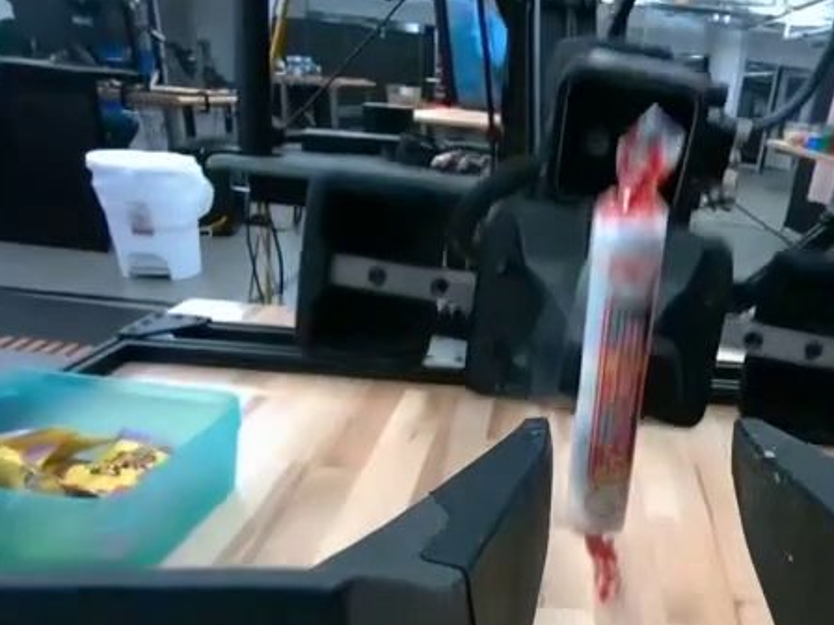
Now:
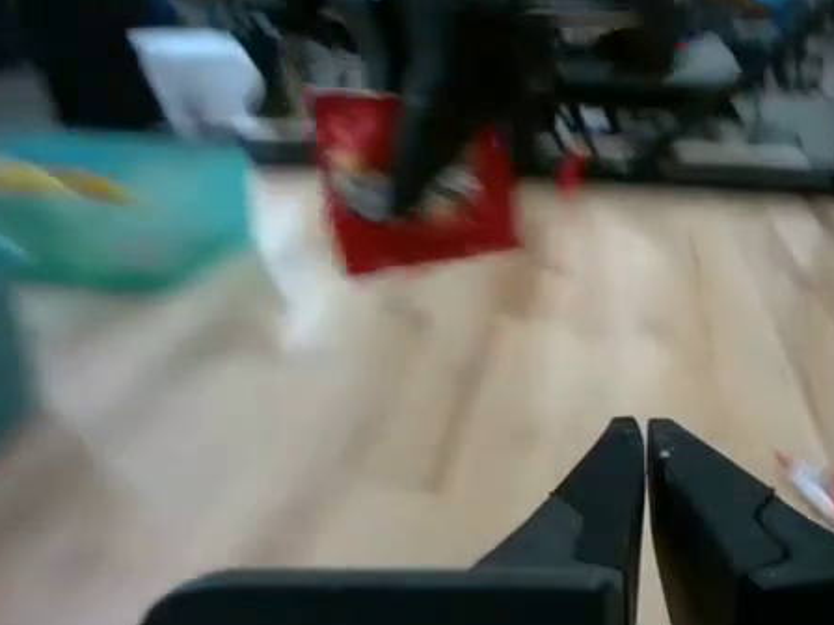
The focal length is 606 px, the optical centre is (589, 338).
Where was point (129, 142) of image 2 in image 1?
[105, 376]
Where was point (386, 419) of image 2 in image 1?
out of view
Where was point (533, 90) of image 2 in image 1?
moved
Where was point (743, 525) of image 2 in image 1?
on the gripper
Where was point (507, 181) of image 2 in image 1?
moved
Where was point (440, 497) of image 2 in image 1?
out of view
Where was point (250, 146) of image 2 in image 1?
[228, 345]
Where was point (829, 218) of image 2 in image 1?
hidden
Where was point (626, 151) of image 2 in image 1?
hidden
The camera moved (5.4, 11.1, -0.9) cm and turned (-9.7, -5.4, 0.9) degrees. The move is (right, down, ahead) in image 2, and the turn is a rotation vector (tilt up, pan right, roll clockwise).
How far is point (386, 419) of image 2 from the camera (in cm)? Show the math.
Same point in image 1: out of view, so can't triangulate
Estimated depth ≈ 29.8 cm
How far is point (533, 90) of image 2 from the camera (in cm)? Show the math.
Same point in image 1: it moved, so can't triangulate
Estimated depth ≈ 23.3 cm
